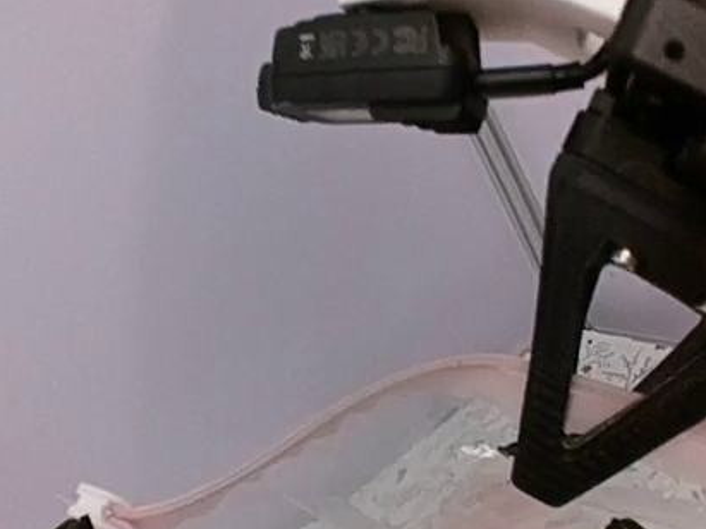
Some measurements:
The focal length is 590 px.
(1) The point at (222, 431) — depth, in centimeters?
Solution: Around 58 cm.
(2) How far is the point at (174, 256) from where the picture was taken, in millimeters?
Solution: The depth is 560 mm.
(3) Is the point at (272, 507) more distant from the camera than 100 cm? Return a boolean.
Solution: false
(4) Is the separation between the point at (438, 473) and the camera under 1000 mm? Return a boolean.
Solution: true
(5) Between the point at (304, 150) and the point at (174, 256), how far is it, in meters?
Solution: Approximately 0.18 m.
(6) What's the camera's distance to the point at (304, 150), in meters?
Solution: 0.61 m or so.
